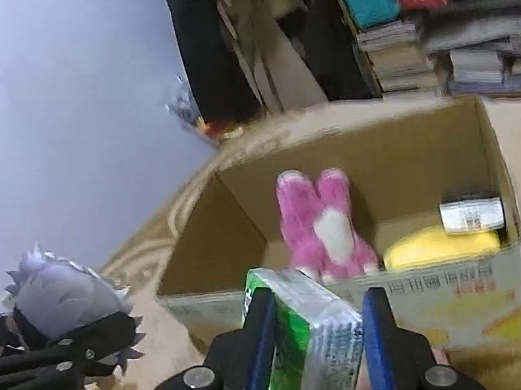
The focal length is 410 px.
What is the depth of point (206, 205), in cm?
34.7
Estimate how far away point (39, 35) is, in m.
1.01
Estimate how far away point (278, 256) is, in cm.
40.4
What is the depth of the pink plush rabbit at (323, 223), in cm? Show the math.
Actual size ≈ 5.5 cm
Edges: (283, 236), (350, 215)
Size in the image = sqrt((350 - 283)^2 + (236 - 215)^2) = 70 px
Depth = focal length * actual size / size in the image = 410 * 5.5 / 70 = 32.2 cm
